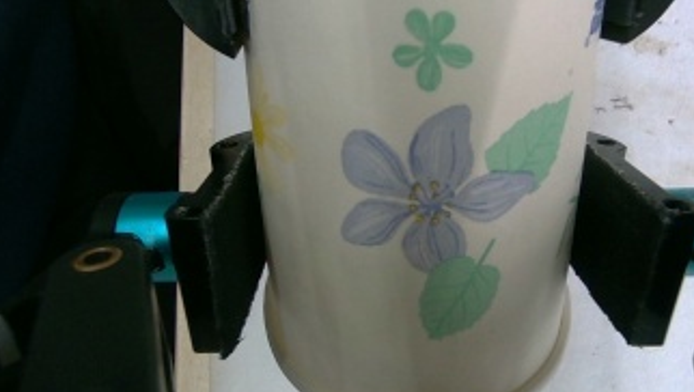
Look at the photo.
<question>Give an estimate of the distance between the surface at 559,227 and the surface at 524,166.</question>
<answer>1.8 cm</answer>
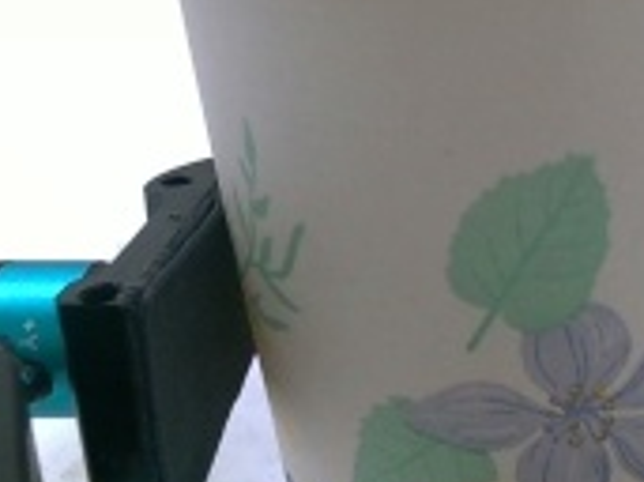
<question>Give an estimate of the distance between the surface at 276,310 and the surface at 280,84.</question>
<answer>2.5 cm</answer>
